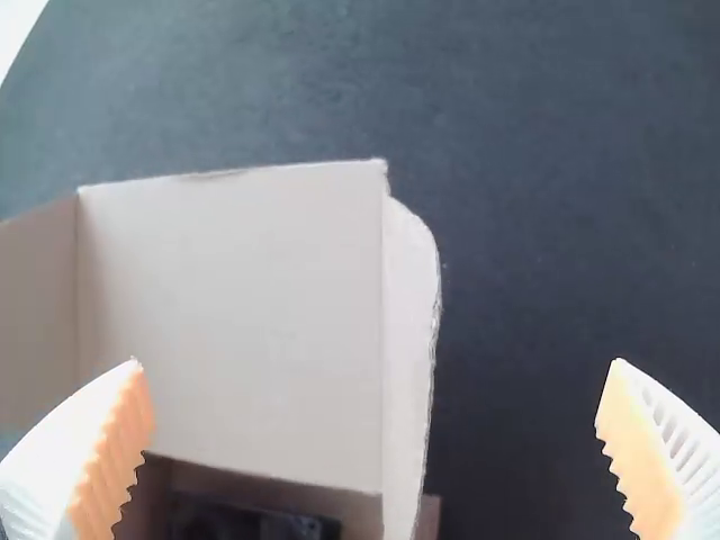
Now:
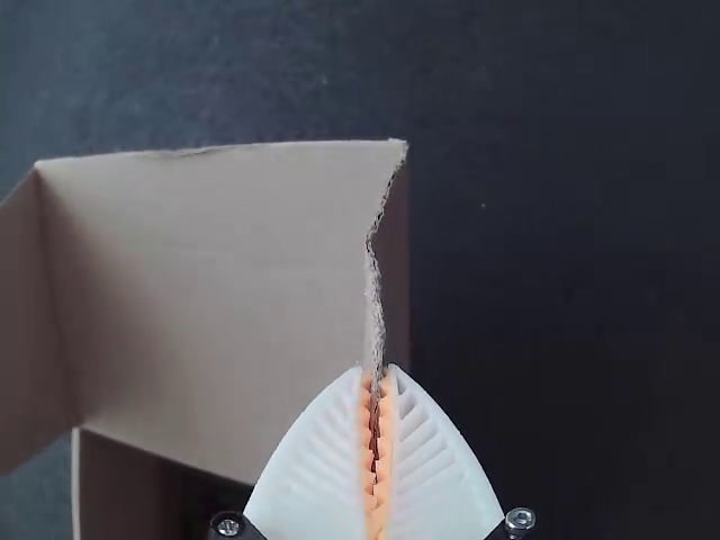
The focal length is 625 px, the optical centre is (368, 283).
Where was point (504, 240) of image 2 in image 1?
[460, 292]
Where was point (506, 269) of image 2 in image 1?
[462, 316]
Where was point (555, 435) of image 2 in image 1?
[510, 455]
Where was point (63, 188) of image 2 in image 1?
[97, 209]
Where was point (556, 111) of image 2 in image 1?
[505, 187]
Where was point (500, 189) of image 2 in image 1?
[456, 252]
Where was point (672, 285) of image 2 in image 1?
[608, 321]
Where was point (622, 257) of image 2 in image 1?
[563, 301]
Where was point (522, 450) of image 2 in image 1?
[481, 469]
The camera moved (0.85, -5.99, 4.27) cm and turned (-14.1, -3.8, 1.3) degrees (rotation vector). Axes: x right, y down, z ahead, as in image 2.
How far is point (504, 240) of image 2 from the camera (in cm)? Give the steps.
In image 1: (460, 292)
Lens distortion: small
Without the rotation = (460, 292) rotated by (14.1, 3.8, -1.3) degrees = (505, 132)
Parallax in y = 132 - 240 = -108 px
Pixels from centre = 132 - 283 = -151 px
Depth = (focal length · move down - pixels from centre · move ahead) / parallax = (625 · (-5.99) - (-151) · 4.27) / (-108) = (-3743.75 - (-644.77)) / (-108) = -3098.98 / (-108) = 28.7 cm
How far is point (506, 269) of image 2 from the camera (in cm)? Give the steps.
In image 1: (462, 316)
Lens distortion: small
Without the rotation = (462, 316) rotated by (14.1, 3.8, -1.3) degrees = (506, 157)
Parallax in y = 157 - 269 = -112 px
Pixels from centre = 157 - 283 = -126 px
Depth = (focal length · move down - pixels from centre · move ahead) / parallax = (625 · (-5.99) - (-126) · 4.27) / (-112) = (-3743.75 - (-538.02)) / (-112) = -3205.73 / (-112) = 28.6 cm
